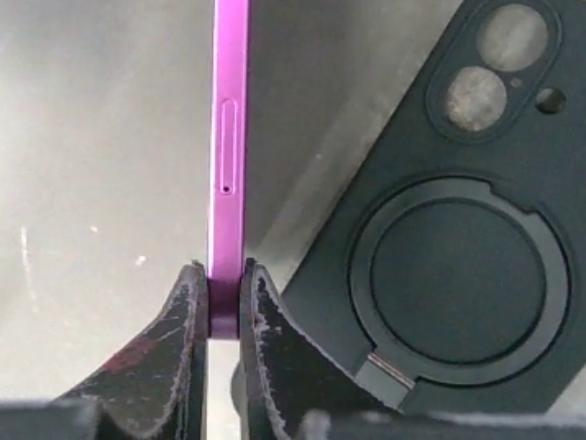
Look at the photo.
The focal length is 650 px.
Input: Is pixel <197, 48> less than 10 centimeters from the camera? Yes or no?
Output: No.
Input: Range to pixel <368, 337> in centimetres?
Output: 18.4
Input: Has pixel <0, 307> got more than 10 centimeters of space between it and the camera? Yes or no?
Output: Yes.
